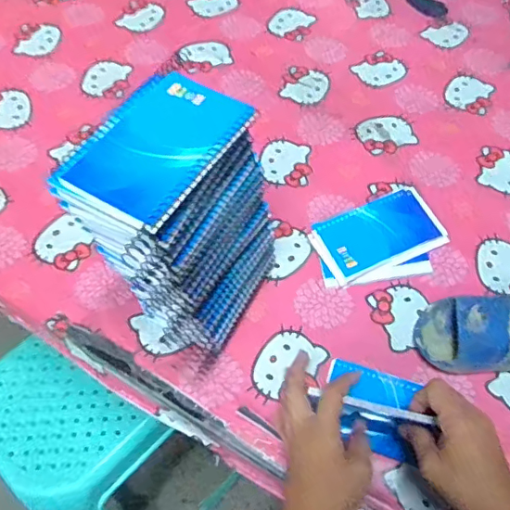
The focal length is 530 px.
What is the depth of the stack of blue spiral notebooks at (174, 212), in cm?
50.2
